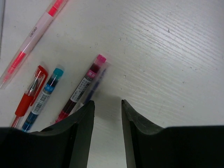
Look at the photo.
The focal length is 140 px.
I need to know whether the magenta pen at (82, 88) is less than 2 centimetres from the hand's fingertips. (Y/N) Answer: N
